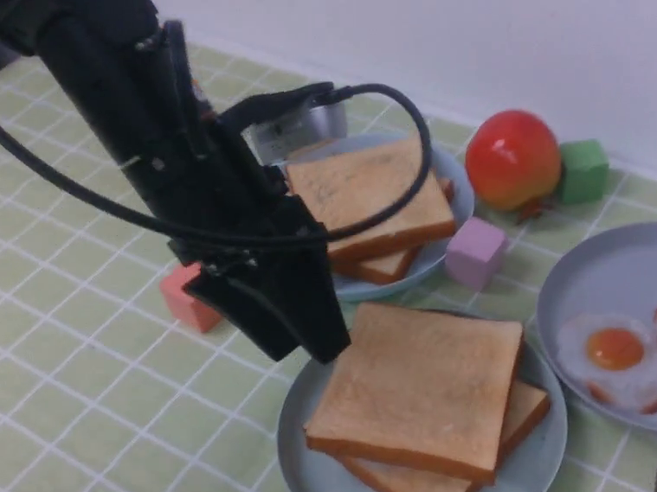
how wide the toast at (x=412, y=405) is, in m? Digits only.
0.11
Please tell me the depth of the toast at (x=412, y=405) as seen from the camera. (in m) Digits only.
0.49
